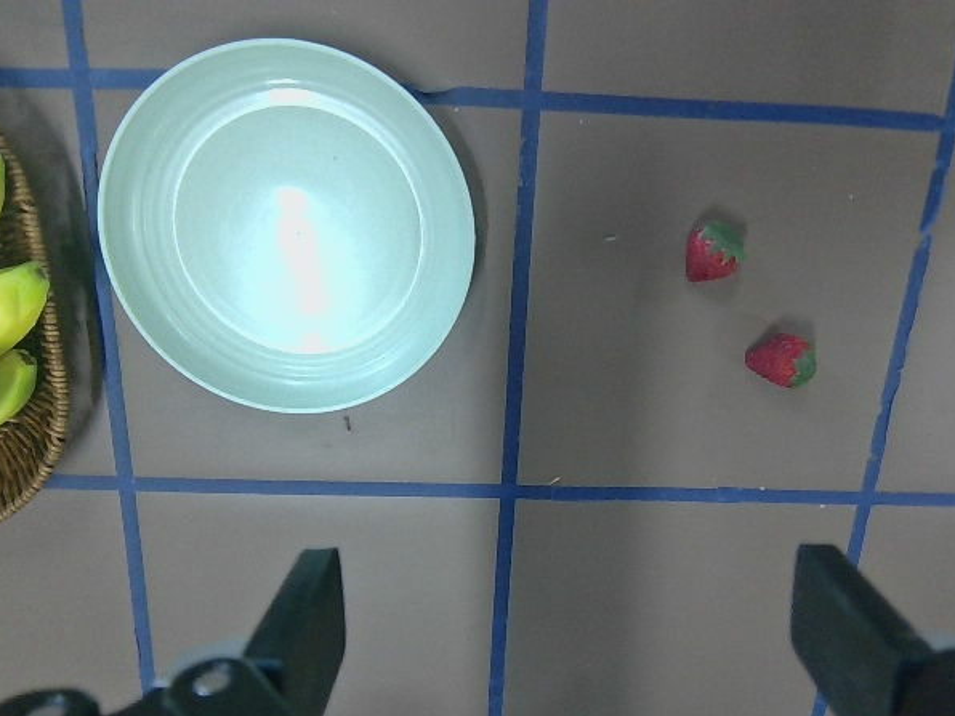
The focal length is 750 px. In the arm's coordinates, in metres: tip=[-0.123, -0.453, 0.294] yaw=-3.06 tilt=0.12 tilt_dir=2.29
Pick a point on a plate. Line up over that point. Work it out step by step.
Plate: pixel (287, 223)
Where the gripper would land: (507, 300)
Offset right in the picture ~ -0.120 m
Offset up in the picture ~ 0.048 m
Picture right, in the arm's axes = (cos(yaw), sin(yaw)) = (cos(-3.06), sin(-3.06)) = (-0.997, -0.082)
Picture up, in the arm's axes = (-sin(yaw), cos(yaw)) = (0.082, -0.997)
Move = offset right * picture right + offset up * picture up = -0.120 * (-0.997, -0.082) + 0.048 * (0.082, -0.997) = (0.124, -0.038) m
Target = tip + move = (-0.123, -0.453) + (0.124, -0.038) = (0.001, -0.491) m
Length of the move = sqrt(0.124**2 + (-0.038)**2) = 0.130 m
Lined up before moving (within 0.02 m)? 0.130 >= 0.02, so no
